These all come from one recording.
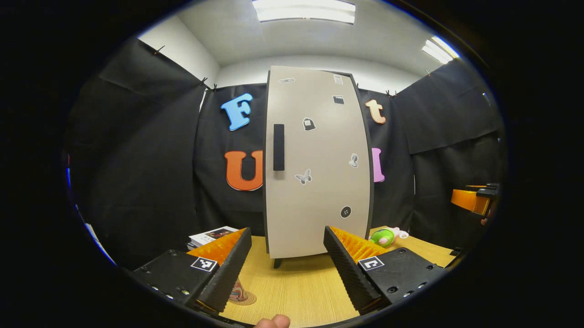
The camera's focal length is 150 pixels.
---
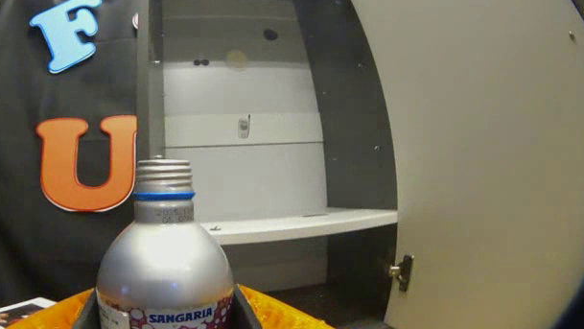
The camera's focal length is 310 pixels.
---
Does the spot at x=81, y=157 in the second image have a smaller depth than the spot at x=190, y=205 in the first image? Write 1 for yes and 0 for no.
1
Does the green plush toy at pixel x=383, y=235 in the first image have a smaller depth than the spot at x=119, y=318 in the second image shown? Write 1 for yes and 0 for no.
0
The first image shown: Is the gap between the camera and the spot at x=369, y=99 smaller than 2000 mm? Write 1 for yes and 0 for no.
1
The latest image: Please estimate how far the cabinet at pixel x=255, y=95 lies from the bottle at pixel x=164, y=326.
605 mm
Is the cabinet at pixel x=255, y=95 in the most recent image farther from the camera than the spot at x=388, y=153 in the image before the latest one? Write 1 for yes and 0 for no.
0
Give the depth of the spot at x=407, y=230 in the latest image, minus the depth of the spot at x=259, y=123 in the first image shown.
-593 mm
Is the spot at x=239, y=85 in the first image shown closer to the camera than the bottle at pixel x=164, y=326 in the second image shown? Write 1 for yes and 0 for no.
0
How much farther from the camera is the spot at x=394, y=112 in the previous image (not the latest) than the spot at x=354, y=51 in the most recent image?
505 mm
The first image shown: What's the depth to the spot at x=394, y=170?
948 mm
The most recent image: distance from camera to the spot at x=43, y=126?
611 mm
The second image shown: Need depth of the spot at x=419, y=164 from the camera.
391 mm
